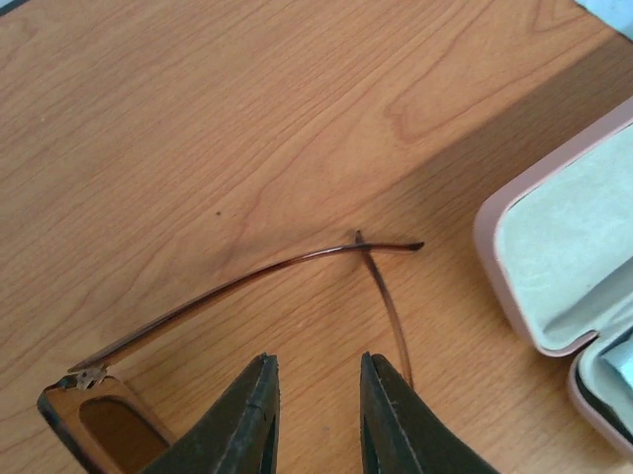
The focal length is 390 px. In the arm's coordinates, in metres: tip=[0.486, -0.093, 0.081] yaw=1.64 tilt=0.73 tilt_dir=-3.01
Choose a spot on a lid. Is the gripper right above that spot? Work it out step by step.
Lid: pixel (555, 231)
Going straight down, the gripper lands at: (328, 370)
Gap right in the picture: about 0.088 m
Gap up in the picture: about 0.051 m
Picture right, in the arm's axes = (cos(yaw), sin(yaw)) = (cos(1.64), sin(1.64)) = (-0.069, 0.998)
Picture up, in the arm's axes = (-sin(yaw), cos(yaw)) = (-0.998, -0.069)
Move = gap right * picture right + gap up * picture up = 0.088 * (-0.069, 0.998) + 0.051 * (-0.998, -0.069) = (-0.057, 0.084) m
New position = tip + move = (0.486, -0.093) + (-0.057, 0.084) = (0.429, -0.009) m
Length of the move = sqrt((-0.057)^2 + 0.084^2) = 0.102 m
Lined up (within 0.02 m)? 0.102 >= 0.02, so no
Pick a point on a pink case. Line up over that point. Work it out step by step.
Pink case: pixel (618, 118)
Going straight down, the gripper lands at: (328, 370)
Gap right in the picture: about 0.104 m
Gap up in the picture: about 0.085 m
Picture right, in the arm's axes = (cos(yaw), sin(yaw)) = (cos(1.64), sin(1.64)) = (-0.069, 0.998)
Picture up, in the arm's axes = (-sin(yaw), cos(yaw)) = (-0.998, -0.069)
Move = gap right * picture right + gap up * picture up = 0.104 * (-0.069, 0.998) + 0.085 * (-0.998, -0.069) = (-0.092, 0.098) m
New position = tip + move = (0.486, -0.093) + (-0.092, 0.098) = (0.394, 0.005) m
Length of the move = sqrt((-0.092)^2 + 0.098^2) = 0.134 m
Lined up already (within 0.02 m)? 0.134 >= 0.02, so no
